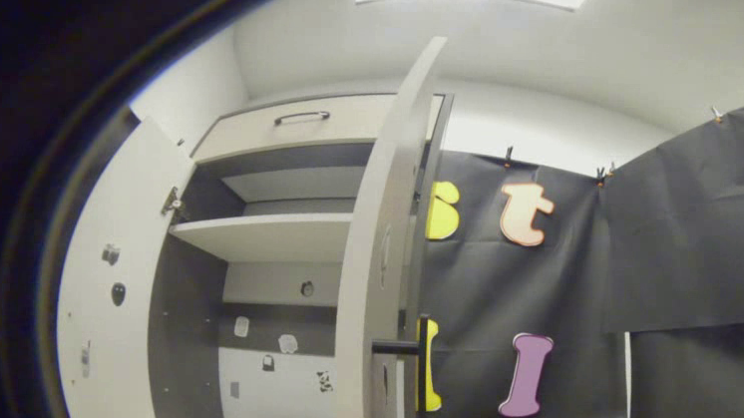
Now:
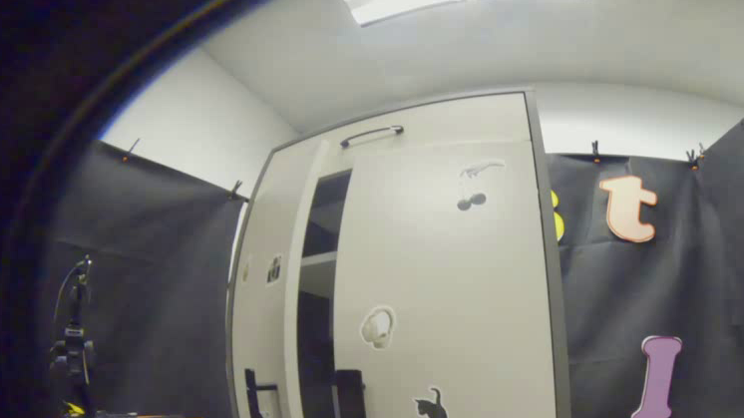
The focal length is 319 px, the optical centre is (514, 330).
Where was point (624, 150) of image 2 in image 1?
[536, 158]
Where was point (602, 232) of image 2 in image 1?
[493, 233]
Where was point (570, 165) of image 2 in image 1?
[480, 165]
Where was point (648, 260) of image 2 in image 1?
[533, 264]
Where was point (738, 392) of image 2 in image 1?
[606, 395]
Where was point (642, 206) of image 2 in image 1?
[538, 212]
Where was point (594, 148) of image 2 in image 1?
[508, 153]
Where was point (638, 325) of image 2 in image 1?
[513, 322]
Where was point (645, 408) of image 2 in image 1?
[513, 401]
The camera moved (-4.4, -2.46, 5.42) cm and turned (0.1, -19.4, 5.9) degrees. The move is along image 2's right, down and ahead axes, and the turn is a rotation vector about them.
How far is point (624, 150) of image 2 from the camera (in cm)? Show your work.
Match in image 1: (536, 158)
Lens distortion: too large to triangulate
Estimated depth ≈ 103.7 cm
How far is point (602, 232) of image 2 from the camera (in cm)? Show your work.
Match in image 1: (493, 233)
Lens distortion: too large to triangulate
Estimated depth ≈ 95.7 cm
